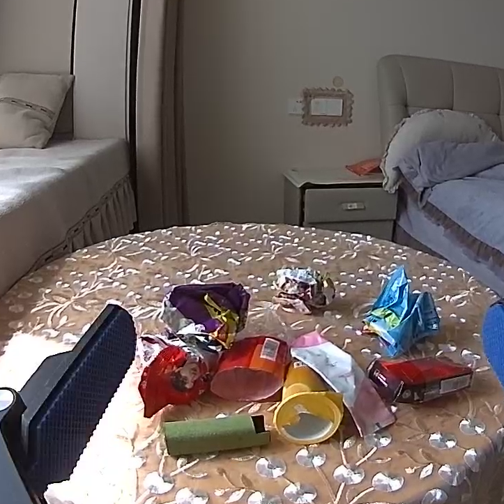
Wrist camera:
The horizontal direction the green tube must move in the image to reach the blue wrapper near <399, 312> is right.
For it to be horizontally centred in the picture, the red wrapper near <171, 375> would have to travel to the right.
The horizontal direction the pink sachet must move in the image to reach the red wrapper near <171, 375> is left.
